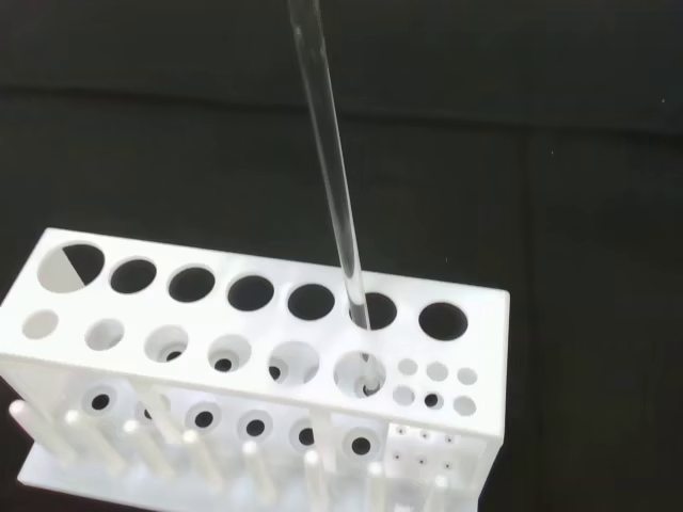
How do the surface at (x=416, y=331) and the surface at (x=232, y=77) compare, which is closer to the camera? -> the surface at (x=416, y=331)
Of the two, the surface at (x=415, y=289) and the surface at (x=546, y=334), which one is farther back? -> the surface at (x=546, y=334)
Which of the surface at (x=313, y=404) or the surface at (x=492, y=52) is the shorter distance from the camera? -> the surface at (x=313, y=404)
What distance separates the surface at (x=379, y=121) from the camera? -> 0.492 meters
